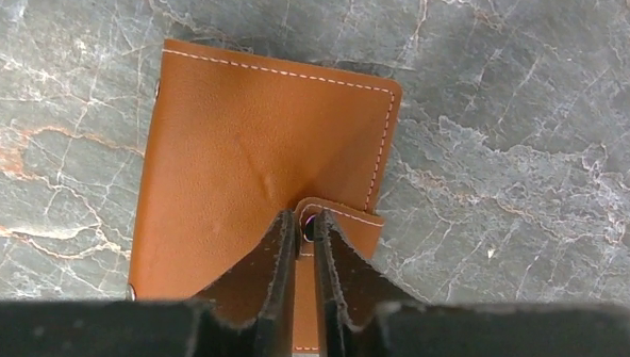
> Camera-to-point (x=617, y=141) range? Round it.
Point (x=617, y=141) appears at a camera distance of 18 cm.
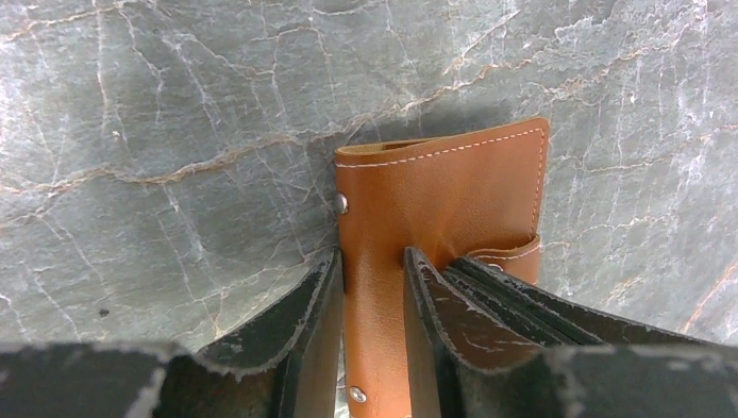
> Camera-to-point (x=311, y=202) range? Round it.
Point (x=311, y=202) appears at a camera distance of 14 cm.
